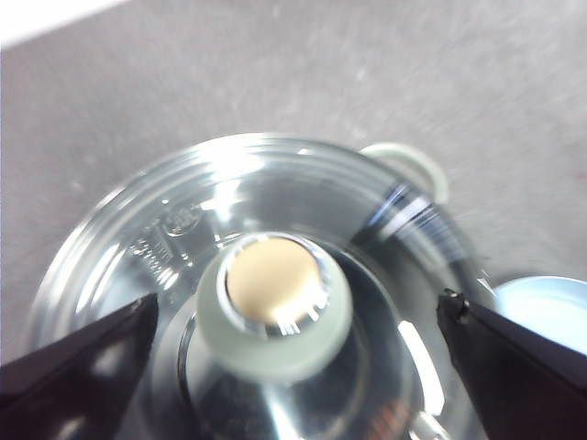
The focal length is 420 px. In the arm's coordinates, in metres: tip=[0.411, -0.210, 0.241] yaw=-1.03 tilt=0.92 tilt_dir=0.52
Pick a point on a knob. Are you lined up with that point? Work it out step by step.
Knob: pixel (273, 301)
Going straight down, the gripper lands at: (297, 348)
Gap right in the picture ≈ -0.010 m
Gap up in the picture ≈ 0.014 m
Picture right, in the arm's axes = (cos(yaw), sin(yaw)) = (cos(-1.03), sin(-1.03)) = (0.515, -0.857)
Picture up, in the arm's axes = (-sin(yaw), cos(yaw)) = (0.857, 0.515)
Move = gap right · picture right + gap up · picture up = -0.010 · (0.515, -0.857) + 0.014 · (0.857, 0.515) = (0.007, 0.016) m
Target = tip + move = (0.411, -0.210) + (0.007, 0.016) = (0.418, -0.194) m
Distance to move = √(0.007² + 0.016²) = 0.017 m
Lined up (within 0.02 m)? 0.017 < 0.02, so yes
